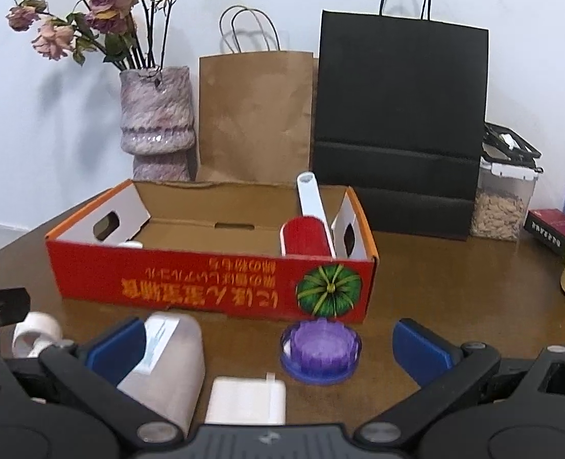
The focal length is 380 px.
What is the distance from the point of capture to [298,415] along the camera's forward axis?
0.247m

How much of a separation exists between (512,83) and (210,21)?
55.5 cm

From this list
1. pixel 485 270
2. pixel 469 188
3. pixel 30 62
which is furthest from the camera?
pixel 30 62

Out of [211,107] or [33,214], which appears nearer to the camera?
[211,107]

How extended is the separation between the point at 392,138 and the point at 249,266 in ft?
1.044

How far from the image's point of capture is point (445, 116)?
19.51 inches

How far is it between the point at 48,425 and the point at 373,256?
0.991 feet

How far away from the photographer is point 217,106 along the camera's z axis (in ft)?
2.043

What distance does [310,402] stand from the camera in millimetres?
259

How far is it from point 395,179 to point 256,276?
306 millimetres

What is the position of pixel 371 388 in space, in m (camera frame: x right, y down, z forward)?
(0.070, 0.124, 0.273)

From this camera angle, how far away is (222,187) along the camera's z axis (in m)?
0.540

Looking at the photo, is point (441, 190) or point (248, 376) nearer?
point (248, 376)

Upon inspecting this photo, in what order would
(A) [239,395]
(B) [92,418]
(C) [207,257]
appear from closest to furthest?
1. (B) [92,418]
2. (A) [239,395]
3. (C) [207,257]

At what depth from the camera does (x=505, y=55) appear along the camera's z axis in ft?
1.743

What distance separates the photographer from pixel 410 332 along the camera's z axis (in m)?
0.120

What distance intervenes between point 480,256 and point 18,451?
0.563m

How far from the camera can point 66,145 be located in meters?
0.773

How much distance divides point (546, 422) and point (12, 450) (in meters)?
0.091

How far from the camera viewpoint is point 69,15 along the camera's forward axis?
51.8 centimetres

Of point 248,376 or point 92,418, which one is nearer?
point 92,418

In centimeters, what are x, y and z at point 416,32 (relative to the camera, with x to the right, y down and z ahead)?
(19.4, -28.2, 46.8)

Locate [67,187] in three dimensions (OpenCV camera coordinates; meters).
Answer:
(-0.522, -0.104, 0.813)
